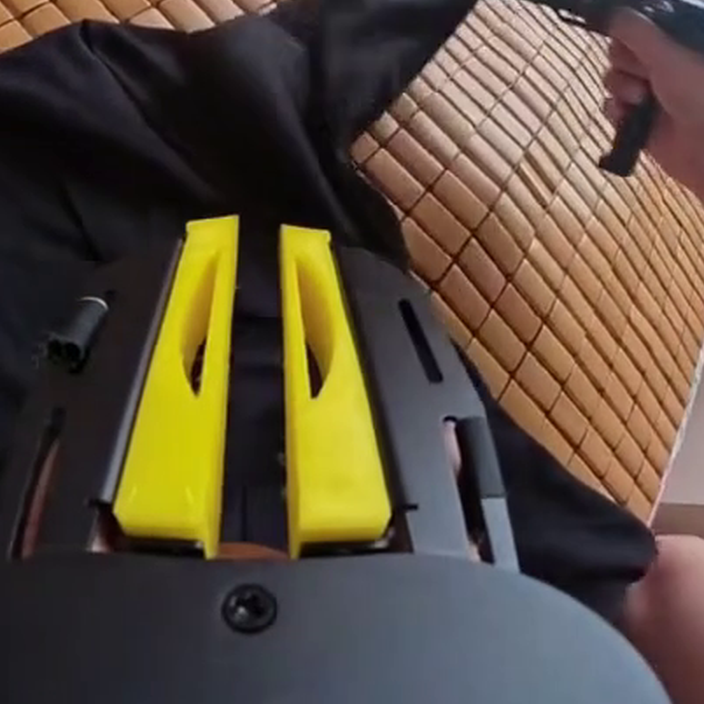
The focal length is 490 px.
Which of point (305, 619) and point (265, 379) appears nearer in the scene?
point (305, 619)

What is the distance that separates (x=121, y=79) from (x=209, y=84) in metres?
0.045

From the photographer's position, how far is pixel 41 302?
0.608 ft

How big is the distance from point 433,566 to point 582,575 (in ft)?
1.039

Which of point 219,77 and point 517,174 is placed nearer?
point 219,77

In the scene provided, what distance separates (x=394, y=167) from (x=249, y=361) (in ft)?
0.501

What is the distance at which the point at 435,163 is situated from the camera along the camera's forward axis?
0.298 meters

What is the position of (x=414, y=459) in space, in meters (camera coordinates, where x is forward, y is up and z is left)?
(0.077, -0.017, -0.010)

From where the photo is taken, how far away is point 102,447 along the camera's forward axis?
0.069 metres

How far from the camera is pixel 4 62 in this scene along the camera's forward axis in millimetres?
165

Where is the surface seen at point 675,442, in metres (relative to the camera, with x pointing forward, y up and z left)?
(0.403, -0.094, -0.289)

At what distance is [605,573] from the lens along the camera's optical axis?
321mm

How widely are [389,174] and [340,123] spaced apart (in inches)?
1.94

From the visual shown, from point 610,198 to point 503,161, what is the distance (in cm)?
13.0

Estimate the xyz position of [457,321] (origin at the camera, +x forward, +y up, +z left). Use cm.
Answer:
(29.4, 1.7, -6.3)

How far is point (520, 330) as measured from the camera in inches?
12.44

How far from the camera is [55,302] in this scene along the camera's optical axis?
0.188 metres

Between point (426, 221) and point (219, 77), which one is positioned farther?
point (426, 221)

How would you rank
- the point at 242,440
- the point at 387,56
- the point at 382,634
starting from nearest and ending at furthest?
the point at 382,634 < the point at 242,440 < the point at 387,56

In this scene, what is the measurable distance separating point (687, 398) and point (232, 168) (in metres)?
0.445

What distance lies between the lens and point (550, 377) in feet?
1.066

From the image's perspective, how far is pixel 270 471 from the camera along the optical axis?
0.207 m

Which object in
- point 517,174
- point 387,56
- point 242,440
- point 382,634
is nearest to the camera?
point 382,634
